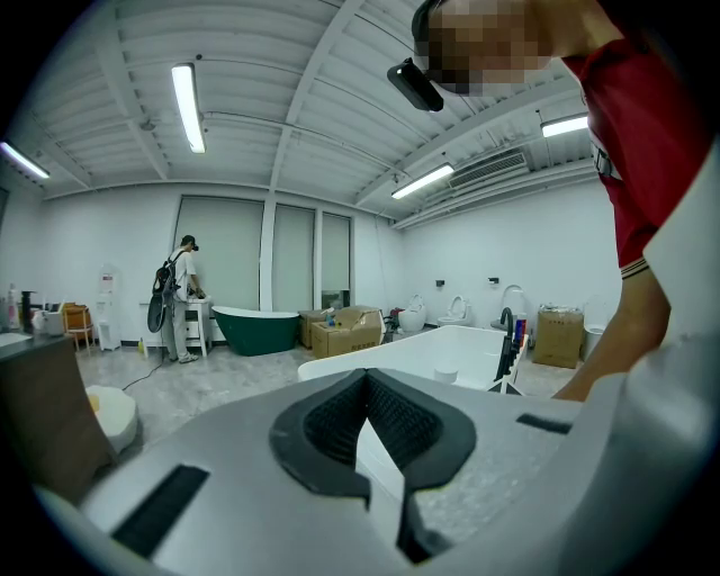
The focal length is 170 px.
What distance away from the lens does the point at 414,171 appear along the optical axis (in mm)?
2691

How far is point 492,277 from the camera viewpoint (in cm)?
289.5

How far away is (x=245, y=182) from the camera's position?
245.8 cm

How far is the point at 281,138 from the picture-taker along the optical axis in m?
1.662

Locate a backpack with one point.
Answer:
(164, 278)

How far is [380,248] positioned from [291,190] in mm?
2490

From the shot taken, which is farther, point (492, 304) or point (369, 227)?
point (369, 227)

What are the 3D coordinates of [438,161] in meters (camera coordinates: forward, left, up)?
(2.344, -1.272, 2.120)

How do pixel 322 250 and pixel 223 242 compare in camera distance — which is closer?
pixel 223 242

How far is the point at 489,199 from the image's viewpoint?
9.002ft

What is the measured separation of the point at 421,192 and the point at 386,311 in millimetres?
2965

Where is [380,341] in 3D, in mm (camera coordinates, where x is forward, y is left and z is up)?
(2306, -254, -764)

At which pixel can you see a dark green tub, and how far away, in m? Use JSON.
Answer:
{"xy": [253, 330], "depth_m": 2.124}

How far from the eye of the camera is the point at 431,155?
6.643 feet

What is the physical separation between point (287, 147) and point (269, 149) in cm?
29.4

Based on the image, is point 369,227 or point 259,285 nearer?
point 259,285

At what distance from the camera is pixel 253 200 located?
2.839 metres

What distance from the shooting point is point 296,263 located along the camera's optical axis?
3383mm

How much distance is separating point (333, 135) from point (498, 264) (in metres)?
3.599
